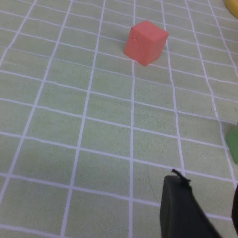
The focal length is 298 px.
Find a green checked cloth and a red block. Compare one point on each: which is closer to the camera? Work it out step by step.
Green checked cloth: at (13, 132), depth ≈ 26.4 cm
Red block: at (146, 43), depth ≈ 35.6 cm
Compare the depths: 26.4 < 35.6
Closer to the camera: green checked cloth
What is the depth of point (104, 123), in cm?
29.5
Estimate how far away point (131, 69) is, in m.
0.365
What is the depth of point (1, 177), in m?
0.232
